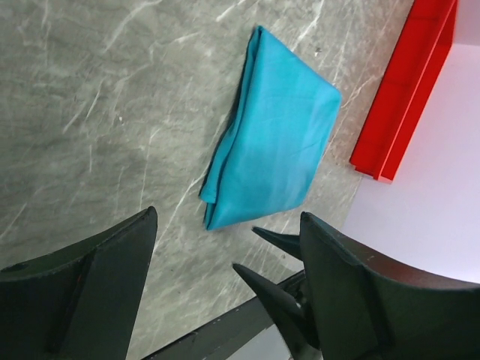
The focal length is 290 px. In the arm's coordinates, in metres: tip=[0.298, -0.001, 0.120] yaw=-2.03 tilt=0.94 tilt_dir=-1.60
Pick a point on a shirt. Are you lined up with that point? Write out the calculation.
Shirt: pixel (274, 135)
Going straight down, the gripper lands at: (109, 154)
Gap right in the picture ≈ 0.182 m
Gap up in the picture ≈ -0.035 m, after correcting for the viewing angle (in raw pixels, the point is above the landing spot)
Picture right, in the arm's axes = (cos(yaw), sin(yaw)) = (cos(-2.03), sin(-2.03)) = (-0.443, -0.896)
Picture up, in the arm's axes = (-sin(yaw), cos(yaw)) = (0.896, -0.443)
Move = gap right × picture right + gap up × picture up = 0.182 × (-0.443, -0.896) + (-0.035) × (0.896, -0.443) = (-0.112, -0.148) m
Target = tip + move = (0.298, -0.001) + (-0.112, -0.148) = (0.186, -0.149) m
Length of the move = √((-0.112)² + (-0.148)²) = 0.186 m
Lined up (within 0.02 m)? 0.186 ≥ 0.02, so no
